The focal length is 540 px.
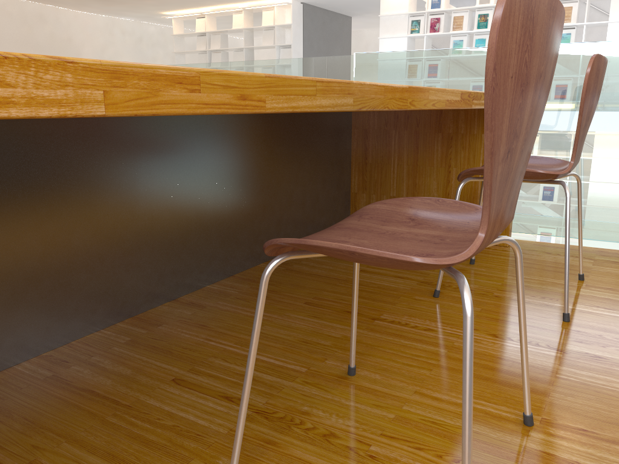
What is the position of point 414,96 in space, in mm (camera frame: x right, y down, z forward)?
(217, -281, 1111)

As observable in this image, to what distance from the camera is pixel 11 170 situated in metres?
1.14

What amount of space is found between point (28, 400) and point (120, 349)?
0.82 ft

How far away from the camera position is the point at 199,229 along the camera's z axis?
1.67 meters

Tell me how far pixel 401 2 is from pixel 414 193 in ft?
22.3

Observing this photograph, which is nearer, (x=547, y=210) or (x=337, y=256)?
(x=337, y=256)

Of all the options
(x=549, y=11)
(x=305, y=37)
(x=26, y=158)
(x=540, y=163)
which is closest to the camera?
(x=549, y=11)

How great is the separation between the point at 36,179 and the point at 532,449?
3.72 ft

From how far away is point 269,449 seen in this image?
91cm

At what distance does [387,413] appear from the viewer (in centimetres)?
101

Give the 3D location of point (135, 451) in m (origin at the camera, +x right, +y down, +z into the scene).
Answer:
(-0.29, 0.37, 0.90)

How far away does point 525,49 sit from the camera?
0.57 meters

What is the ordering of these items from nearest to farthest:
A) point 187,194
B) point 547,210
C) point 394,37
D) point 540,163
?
point 187,194
point 540,163
point 547,210
point 394,37

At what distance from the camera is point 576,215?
2177mm

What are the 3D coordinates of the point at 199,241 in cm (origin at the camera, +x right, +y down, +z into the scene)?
(-34, 3, 167)

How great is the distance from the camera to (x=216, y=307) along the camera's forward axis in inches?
60.9

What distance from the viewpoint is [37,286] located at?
123 centimetres

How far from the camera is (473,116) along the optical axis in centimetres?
217

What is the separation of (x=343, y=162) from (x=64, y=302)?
145 centimetres

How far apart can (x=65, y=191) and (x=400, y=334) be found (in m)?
0.88

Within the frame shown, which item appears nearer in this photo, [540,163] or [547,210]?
[540,163]

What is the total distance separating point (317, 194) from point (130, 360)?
1.22 m

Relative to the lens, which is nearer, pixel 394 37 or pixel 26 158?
pixel 26 158
